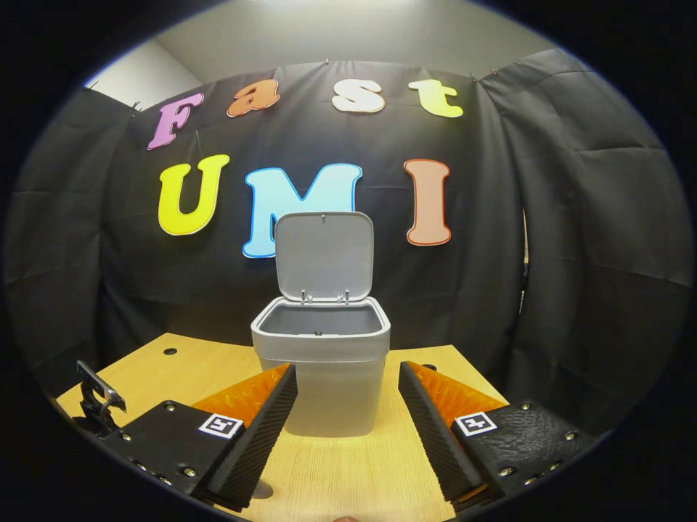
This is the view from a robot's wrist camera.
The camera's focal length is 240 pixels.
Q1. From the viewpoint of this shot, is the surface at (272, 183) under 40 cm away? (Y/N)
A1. N

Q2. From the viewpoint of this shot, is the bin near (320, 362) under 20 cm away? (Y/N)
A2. N

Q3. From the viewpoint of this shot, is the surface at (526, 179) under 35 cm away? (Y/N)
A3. N

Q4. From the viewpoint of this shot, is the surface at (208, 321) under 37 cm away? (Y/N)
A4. N

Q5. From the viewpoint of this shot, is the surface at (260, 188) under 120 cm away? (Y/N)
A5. Y

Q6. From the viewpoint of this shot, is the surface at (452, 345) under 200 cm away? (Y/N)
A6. Y

